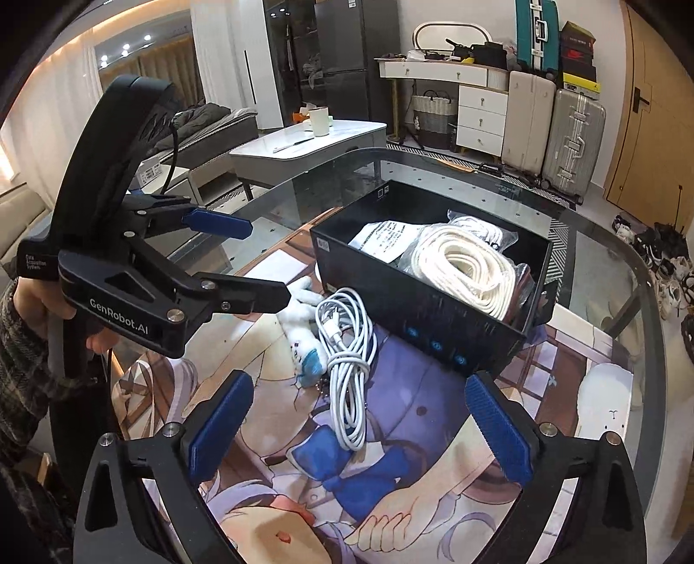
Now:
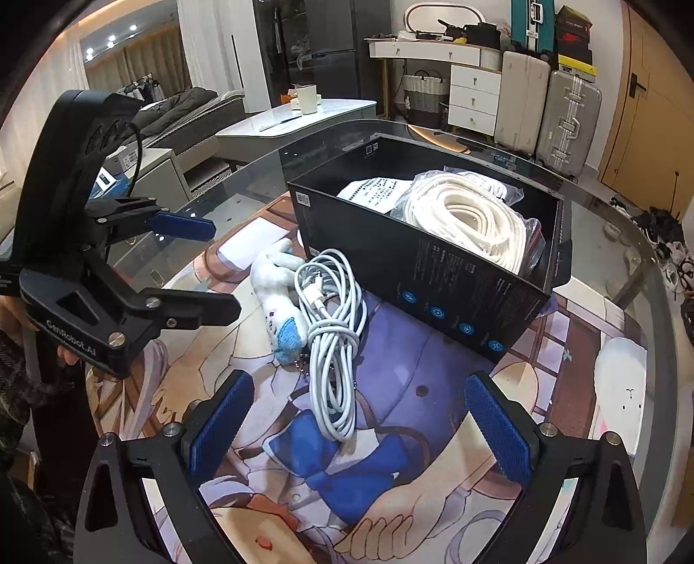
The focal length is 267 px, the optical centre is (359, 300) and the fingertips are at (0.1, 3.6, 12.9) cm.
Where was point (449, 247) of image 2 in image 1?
[445, 297]
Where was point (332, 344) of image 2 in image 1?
[348, 372]
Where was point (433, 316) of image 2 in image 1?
[433, 348]
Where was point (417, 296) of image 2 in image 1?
[420, 332]
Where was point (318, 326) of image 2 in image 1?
[336, 357]
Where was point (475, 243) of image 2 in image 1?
[469, 290]
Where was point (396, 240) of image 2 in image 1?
[402, 285]
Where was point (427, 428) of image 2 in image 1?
[425, 442]
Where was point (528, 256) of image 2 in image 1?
[517, 296]
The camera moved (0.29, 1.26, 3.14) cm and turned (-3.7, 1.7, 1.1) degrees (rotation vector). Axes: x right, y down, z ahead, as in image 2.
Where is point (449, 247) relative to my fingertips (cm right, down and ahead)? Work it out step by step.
Match in image 1: (445, 297)
Lens distortion: too large to triangulate
Depth ≈ 12.4 cm
Right of the camera ≈ 4.4 cm
Down from the camera ≈ -2.6 cm
From the fingertips = (right, down, depth) - fingertips = (4.4, -2.6, 12.4) - (0.1, 3.6, 12.9) = (4.3, -6.2, -0.5) cm
Would the fingertips close on that exact spot? no
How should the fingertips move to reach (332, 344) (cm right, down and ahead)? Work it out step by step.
Match in image 1: (348, 372)
Lens distortion: too large to triangulate
Depth ≈ 14.5 cm
Right of the camera = (x - centre x) × depth / focal length = (332 - 359) × 14.5 / 267 = -1.5 cm
Down from the camera = (y - centre y) × depth / focal length = (344 - 300) × 14.5 / 267 = 2.4 cm
From the fingertips = (right, down, depth) - fingertips = (-1.5, 2.4, 14.5) - (0.1, 3.6, 12.9) = (-1.6, -1.2, 1.6) cm
Would the fingertips close on that exact spot? no
